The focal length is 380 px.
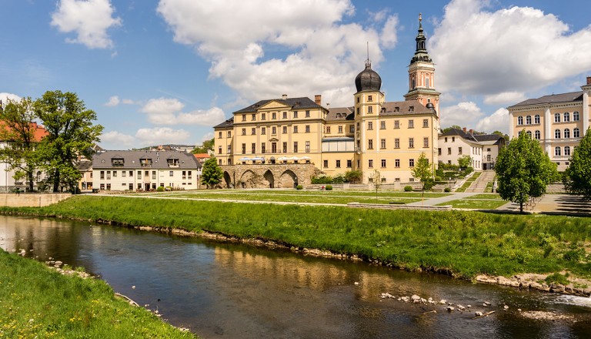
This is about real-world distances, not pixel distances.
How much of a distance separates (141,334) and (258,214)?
26170mm

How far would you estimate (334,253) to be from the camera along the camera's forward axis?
27.3 meters

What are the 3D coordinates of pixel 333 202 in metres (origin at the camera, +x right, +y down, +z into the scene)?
(4.24, 3.64, 42.69)

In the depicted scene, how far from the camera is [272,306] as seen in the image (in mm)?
17047

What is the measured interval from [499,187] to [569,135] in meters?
52.1

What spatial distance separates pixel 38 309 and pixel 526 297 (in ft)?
67.3

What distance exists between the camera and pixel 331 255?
2720cm

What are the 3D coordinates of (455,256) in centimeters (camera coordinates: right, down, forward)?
(982, 530, 2348)

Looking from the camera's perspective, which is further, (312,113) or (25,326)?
(312,113)

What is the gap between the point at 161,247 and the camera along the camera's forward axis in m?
30.3

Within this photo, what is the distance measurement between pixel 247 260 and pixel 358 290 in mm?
9044

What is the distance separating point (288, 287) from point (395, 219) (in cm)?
1388

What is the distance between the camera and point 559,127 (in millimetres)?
71250

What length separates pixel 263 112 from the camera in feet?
261

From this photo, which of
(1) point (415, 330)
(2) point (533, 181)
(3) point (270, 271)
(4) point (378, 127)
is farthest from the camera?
(4) point (378, 127)

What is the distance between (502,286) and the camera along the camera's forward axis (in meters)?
20.0

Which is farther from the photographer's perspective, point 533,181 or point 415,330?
point 533,181

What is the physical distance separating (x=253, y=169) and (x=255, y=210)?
3870 cm

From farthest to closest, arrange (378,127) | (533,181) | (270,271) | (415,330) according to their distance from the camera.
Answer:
(378,127), (533,181), (270,271), (415,330)

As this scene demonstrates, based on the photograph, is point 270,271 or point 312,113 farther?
point 312,113

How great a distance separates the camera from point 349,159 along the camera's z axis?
74312 mm

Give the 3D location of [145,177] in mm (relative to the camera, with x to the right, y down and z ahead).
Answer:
(-30643, 1646, 78188)

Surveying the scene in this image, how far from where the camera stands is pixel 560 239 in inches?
936
